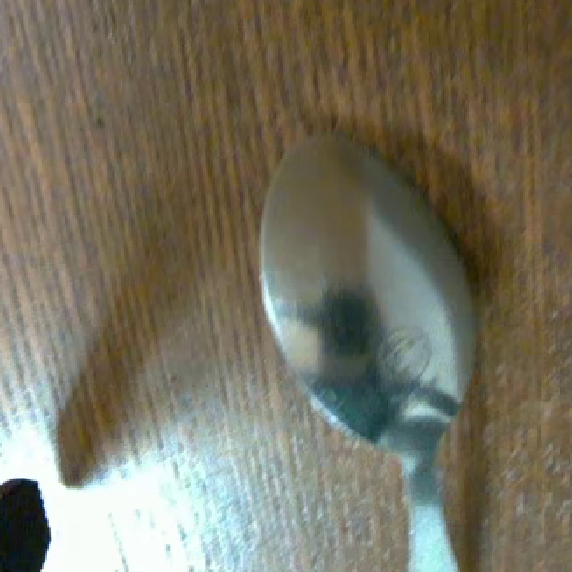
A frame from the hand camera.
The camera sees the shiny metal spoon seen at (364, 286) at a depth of 78mm.
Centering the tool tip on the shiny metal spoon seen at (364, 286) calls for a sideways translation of 7mm right.
